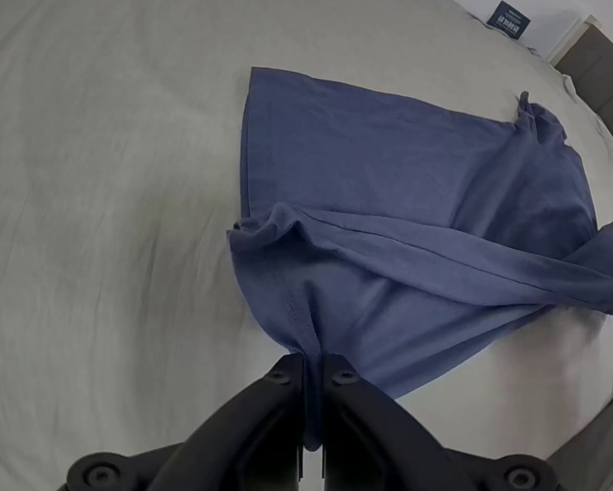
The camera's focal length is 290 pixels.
1. Which of the surface at (531, 417) and the surface at (407, 35) is at the greater distance from the camera?
surface at (407, 35)
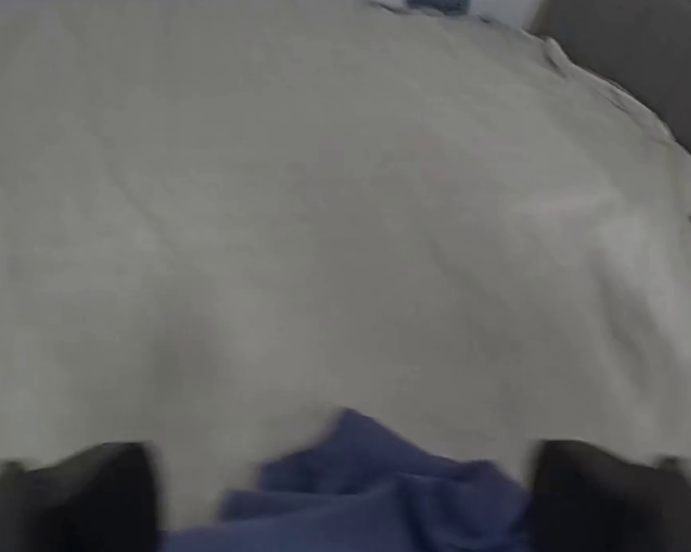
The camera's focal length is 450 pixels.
2. Which of the surface at (64, 138) and the surface at (94, 63) is at the greater distance from the camera?
surface at (94, 63)
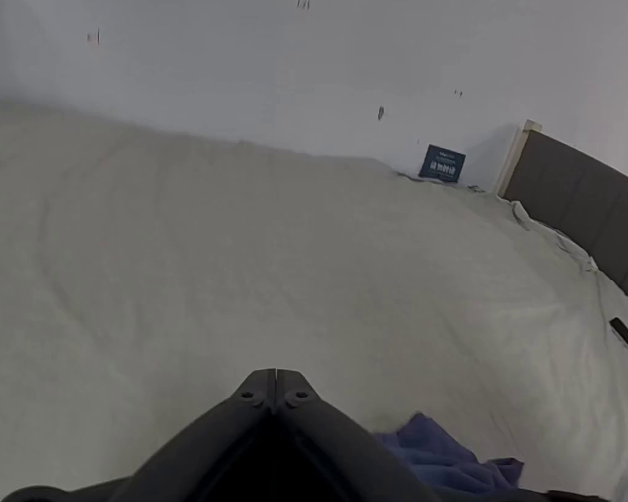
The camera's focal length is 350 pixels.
3. Which of the surface at (160, 237) and the surface at (289, 214) is at the greater distance from the camera?
surface at (289, 214)
